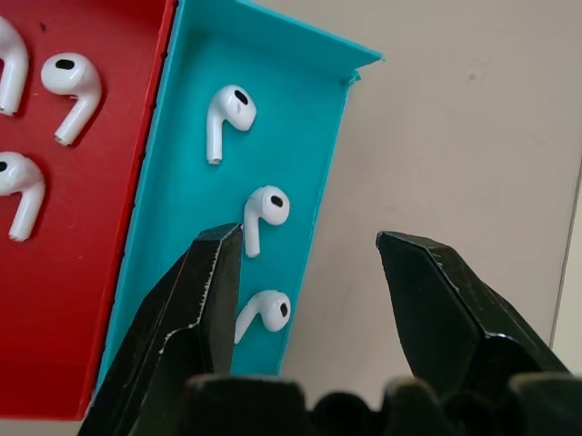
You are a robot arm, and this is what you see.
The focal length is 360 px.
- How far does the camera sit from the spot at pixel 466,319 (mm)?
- 64 mm
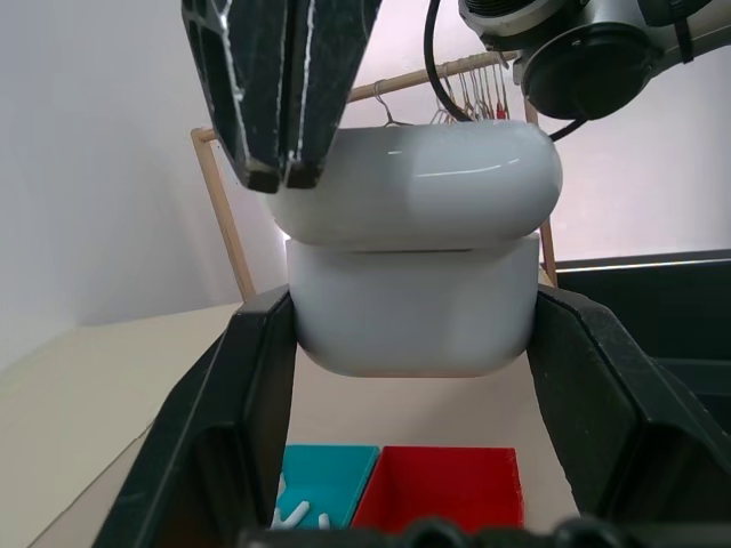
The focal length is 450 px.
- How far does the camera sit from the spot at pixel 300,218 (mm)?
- 75 mm
